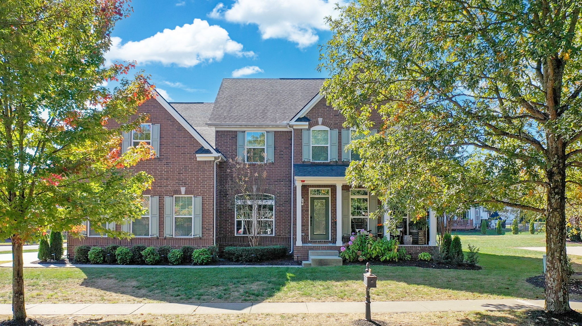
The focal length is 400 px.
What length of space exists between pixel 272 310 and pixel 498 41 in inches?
269

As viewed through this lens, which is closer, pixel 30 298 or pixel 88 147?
pixel 88 147

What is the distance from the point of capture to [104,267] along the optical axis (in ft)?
47.7

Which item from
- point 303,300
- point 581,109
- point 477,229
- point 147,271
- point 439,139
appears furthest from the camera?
point 477,229

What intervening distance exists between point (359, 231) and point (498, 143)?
27.9 feet

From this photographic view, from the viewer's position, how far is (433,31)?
7816 millimetres

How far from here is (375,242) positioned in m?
15.5

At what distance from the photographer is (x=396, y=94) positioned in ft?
29.8

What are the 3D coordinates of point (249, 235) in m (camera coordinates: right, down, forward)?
(-1.74, 3.06, 16.92)

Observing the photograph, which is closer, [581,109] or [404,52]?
[581,109]

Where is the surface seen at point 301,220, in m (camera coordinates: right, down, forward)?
(0.45, 2.39, 16.59)

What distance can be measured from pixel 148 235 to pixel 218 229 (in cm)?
288

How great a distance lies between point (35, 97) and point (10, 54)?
35.9 inches

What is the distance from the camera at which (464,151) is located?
8.26 meters

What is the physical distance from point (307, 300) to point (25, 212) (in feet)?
19.9

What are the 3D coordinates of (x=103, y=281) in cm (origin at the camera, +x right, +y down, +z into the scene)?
(-555, 352, 1195)

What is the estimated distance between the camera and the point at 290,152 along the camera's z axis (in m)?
17.9

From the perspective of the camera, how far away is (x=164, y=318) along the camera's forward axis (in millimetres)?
8094

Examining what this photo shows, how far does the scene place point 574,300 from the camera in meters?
9.66

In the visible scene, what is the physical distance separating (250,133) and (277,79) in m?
5.46

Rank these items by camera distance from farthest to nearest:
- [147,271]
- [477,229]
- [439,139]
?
1. [477,229]
2. [147,271]
3. [439,139]

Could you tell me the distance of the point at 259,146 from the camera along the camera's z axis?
17.8 m
